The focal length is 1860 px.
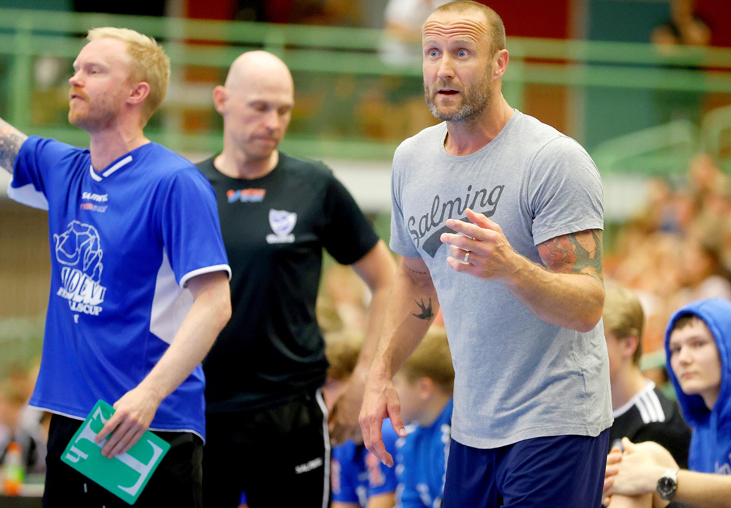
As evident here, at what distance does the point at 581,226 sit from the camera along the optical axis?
16.5 feet

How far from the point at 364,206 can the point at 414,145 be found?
1577 centimetres

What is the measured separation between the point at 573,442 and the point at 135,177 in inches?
68.6

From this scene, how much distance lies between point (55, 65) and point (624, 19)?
13094 millimetres

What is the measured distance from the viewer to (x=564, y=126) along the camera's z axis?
21.7 meters

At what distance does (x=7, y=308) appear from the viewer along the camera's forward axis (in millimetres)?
24340

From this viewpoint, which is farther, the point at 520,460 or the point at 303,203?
the point at 303,203

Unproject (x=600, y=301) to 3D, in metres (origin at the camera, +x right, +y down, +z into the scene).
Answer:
(0.63, 0.13, 5.00)

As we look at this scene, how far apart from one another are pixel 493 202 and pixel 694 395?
285 cm

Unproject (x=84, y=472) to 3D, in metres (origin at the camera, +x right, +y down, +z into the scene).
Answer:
(-0.85, 0.66, 5.60)

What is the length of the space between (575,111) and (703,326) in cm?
1424

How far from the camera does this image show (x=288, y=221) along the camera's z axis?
7827 millimetres

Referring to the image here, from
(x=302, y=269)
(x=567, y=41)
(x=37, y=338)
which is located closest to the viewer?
(x=302, y=269)

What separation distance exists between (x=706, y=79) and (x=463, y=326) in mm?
16645

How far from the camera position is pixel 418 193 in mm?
5779

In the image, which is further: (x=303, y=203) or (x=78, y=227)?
(x=303, y=203)

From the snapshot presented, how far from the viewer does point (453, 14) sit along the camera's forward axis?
5464 millimetres

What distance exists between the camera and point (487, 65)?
5.46m

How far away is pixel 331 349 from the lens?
33.0 ft

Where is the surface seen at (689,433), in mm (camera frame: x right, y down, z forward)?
(1425, 790, 8167)

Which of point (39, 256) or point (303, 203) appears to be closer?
point (303, 203)

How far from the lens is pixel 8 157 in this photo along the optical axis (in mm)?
6664

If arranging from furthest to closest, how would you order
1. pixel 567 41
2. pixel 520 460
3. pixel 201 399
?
pixel 567 41 > pixel 201 399 > pixel 520 460
